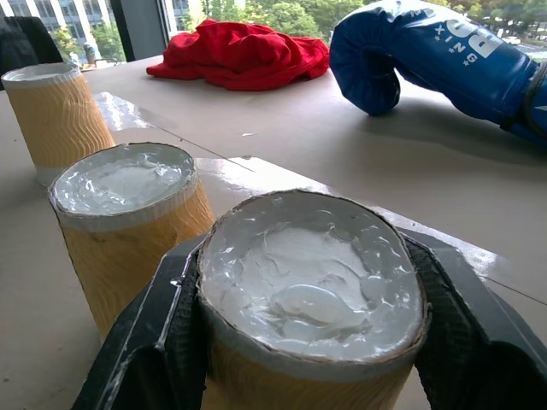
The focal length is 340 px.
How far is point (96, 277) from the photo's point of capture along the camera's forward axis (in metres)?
0.124

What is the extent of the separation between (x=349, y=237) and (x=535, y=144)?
32.1 cm

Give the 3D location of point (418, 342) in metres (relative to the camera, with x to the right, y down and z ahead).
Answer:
(0.029, 0.026, 0.064)

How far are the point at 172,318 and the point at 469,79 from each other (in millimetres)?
332

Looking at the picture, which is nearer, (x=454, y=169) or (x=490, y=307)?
(x=490, y=307)

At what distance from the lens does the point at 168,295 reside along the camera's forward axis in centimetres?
6.7

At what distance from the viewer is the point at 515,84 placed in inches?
11.12

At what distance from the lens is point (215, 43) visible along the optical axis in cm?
49.5

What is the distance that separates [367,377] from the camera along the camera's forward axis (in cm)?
6.1

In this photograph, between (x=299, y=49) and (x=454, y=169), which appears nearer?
(x=454, y=169)

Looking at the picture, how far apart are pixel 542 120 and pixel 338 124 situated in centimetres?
18.0

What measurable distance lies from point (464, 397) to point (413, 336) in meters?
0.015

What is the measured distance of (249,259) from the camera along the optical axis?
0.257 feet

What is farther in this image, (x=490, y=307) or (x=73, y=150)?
(x=73, y=150)

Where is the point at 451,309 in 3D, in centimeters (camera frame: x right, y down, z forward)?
(3.6, 2.0, 6.5)

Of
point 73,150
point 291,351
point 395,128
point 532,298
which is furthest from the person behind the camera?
point 395,128

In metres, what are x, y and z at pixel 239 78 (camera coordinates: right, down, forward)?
(-0.042, -0.183, 0.487)

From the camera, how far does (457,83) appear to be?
30.2 cm

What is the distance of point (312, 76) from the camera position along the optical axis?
0.526m

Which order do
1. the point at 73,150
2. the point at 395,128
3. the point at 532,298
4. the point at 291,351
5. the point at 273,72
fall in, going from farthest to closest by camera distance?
1. the point at 273,72
2. the point at 395,128
3. the point at 73,150
4. the point at 532,298
5. the point at 291,351

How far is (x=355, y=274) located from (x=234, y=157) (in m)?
0.254

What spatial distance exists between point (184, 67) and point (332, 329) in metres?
0.553

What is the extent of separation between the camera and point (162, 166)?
13.6 centimetres
